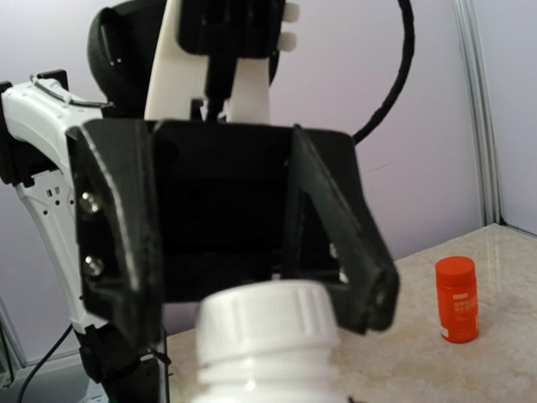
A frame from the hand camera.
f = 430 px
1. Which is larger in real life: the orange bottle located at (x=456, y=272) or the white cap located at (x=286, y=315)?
the orange bottle
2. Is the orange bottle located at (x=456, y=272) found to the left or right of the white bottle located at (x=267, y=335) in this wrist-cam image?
right
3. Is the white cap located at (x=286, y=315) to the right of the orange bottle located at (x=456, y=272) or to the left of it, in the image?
left
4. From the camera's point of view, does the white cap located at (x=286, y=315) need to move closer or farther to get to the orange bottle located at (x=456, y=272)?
farther
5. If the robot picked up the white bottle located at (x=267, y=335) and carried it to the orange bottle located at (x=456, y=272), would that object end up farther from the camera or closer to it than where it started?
farther
